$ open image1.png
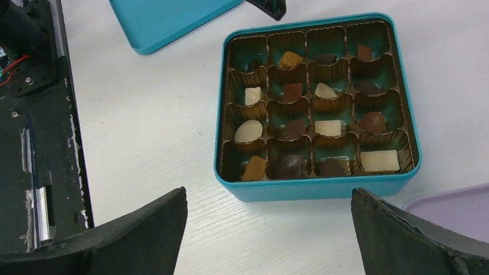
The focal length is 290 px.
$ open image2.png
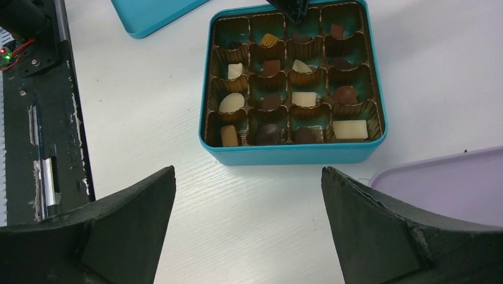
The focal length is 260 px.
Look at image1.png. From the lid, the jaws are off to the right as seen in the photo.
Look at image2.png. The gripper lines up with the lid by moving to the left.
